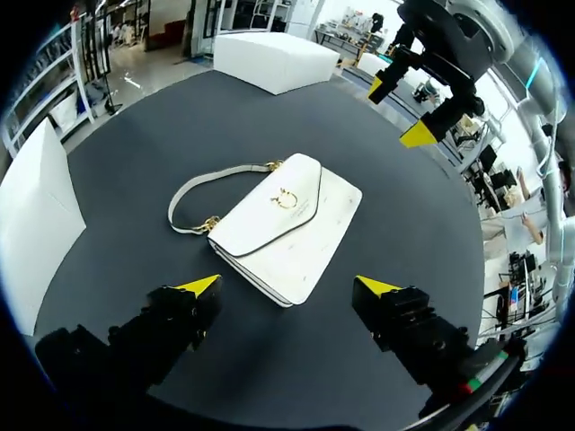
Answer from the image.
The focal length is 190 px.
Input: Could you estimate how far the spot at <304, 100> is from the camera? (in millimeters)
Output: 525 mm.
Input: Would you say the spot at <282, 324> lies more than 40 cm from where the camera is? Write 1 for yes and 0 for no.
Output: 0
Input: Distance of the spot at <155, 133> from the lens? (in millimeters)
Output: 321 mm.
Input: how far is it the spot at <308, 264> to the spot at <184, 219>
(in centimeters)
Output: 19.1 cm.
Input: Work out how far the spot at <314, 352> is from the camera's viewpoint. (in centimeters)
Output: 21.2 cm.
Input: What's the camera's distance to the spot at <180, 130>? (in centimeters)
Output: 34.0 cm.
